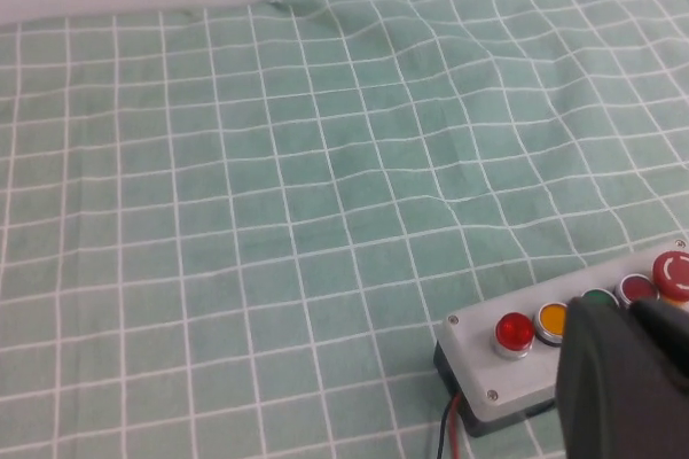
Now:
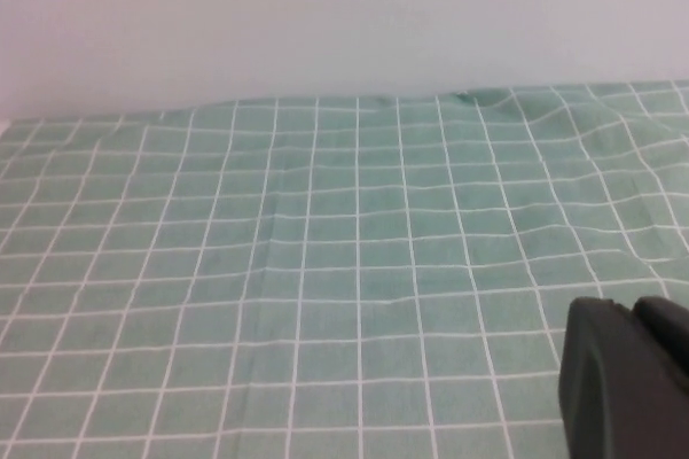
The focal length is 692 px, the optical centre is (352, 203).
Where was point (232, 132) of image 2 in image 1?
[19, 68]
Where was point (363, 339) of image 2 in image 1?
[189, 319]
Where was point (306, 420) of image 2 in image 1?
[139, 415]
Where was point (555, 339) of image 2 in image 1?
[369, 298]
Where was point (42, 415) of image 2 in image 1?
out of view
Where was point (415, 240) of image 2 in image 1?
[235, 197]
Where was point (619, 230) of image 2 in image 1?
[428, 167]
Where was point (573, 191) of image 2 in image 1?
[388, 124]
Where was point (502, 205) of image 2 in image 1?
[320, 147]
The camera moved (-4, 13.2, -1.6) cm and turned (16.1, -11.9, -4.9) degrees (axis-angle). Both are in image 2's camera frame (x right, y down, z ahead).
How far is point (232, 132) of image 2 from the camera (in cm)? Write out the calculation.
Match in image 1: (19, 68)
Lens distortion: small
Without the rotation = (19, 68) rotated by (-16.1, 11.9, 4.9) degrees = (190, 248)
Shift in y = 248 − 132 = 116 px
Pixels from centre = 248 − 203 = 45 px
Depth = (focal length × move down − pixels from centre × move ahead) / shift = (692 × 13.2 − 45 × (-1.6)) / 116 = (9134.4 − (-72)) / 116 = 9206.4 / 116 = 79.4 cm
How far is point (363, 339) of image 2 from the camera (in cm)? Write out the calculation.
Match in image 1: (189, 319)
Lens distortion: small
Without the rotation = (189, 319) rotated by (-16.1, 11.9, 4.9) degrees = (310, 519)
Shift in y = 519 − 339 = 180 px
Pixels from centre = 519 − 203 = 316 px
Depth = (focal length × move down − pixels from centre × move ahead) / shift = (692 × 13.2 − 316 × (-1.6)) / 180 = (9134.4 − (-505.6)) / 180 = 9640 / 180 = 53.6 cm
